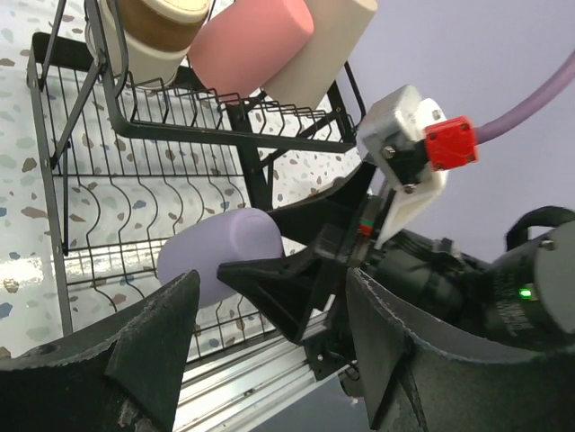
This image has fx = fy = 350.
* **the lavender cup at pixel (220, 253) / pixel (270, 65) distance:** 18 cm
* **camera depth of pixel (270, 65):** 33 cm
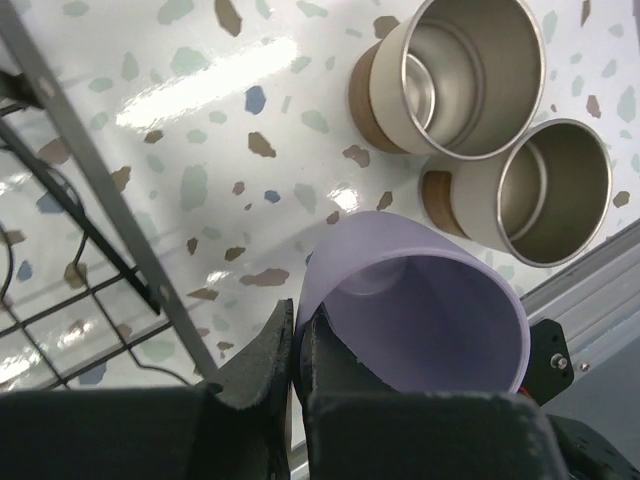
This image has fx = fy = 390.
* **the lavender cup at pixel (420, 319) / pixel (140, 52) distance:** 20 cm
* **camera depth of the lavender cup at pixel (420, 319):** 18 cm
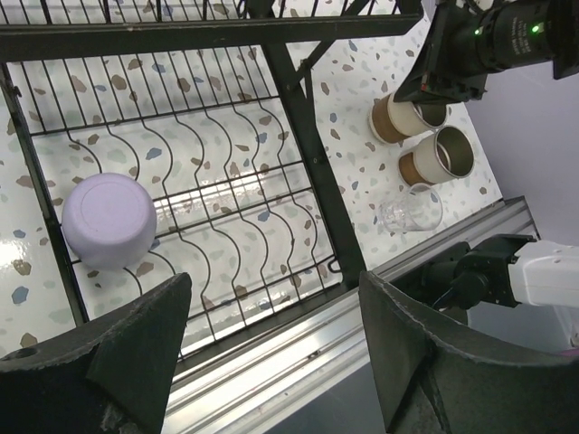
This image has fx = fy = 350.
* **pixel (234, 329) / pixel (498, 289) distance:** 30 cm
* **camera depth of pixel (445, 246):** 56 cm
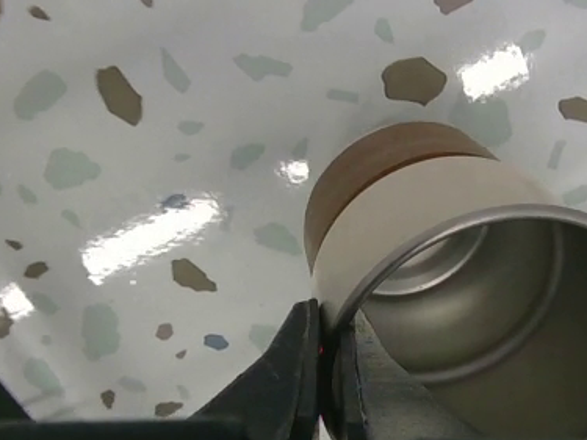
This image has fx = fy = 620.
* **pixel (262, 367) / the tan cup at pixel (481, 290) distance:** 10 cm
* **camera depth of pixel (356, 168):** 17 cm
